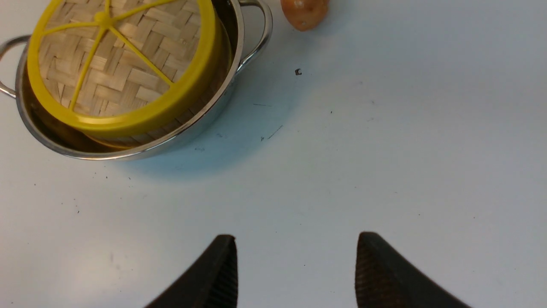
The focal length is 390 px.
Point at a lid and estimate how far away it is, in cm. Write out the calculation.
Position in the image: (124, 54)
Edge pixels: (27, 68), (215, 68)
Apparent size = 215 - 27 = 188 px
Physical size ≈ 20.7 cm
Depth = focal length · physical size / apparent size = 390 · 20.7 / 188 = 42.9 cm
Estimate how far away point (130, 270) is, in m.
0.424
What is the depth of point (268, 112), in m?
0.467
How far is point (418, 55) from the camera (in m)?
0.463
